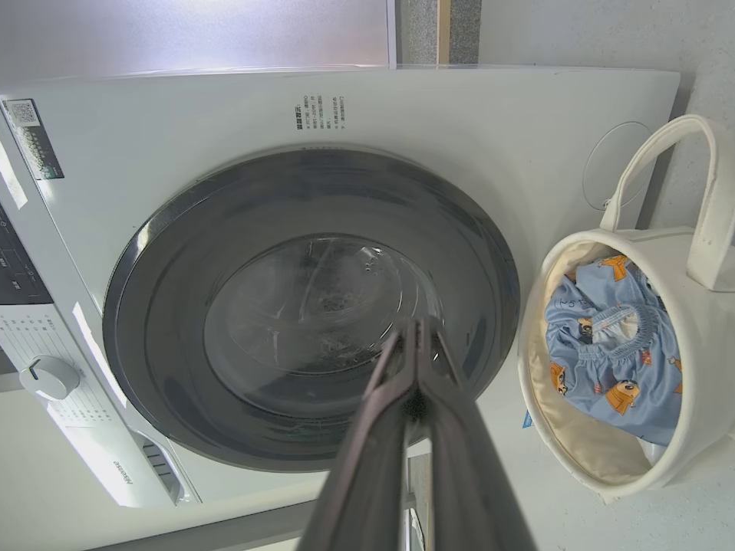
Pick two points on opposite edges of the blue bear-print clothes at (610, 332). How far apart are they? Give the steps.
Physical span ≈ 19.5 cm
Opposite edges: (601, 259), (624, 431)
Span in the image = √((624 − 601)² + (431 − 259)²) = 174 px
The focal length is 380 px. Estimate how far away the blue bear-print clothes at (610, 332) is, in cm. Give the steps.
Distance from the camera = focal length × physical span / span in the image = 380 × 19.5 / 174 = 42.6 cm
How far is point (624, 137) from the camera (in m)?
0.467
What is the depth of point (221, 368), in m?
0.498
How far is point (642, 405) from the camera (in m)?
0.381
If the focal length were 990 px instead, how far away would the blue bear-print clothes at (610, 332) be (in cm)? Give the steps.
Distance from the camera = focal length × physical span / span in the image = 990 × 19.5 / 174 = 110.9 cm
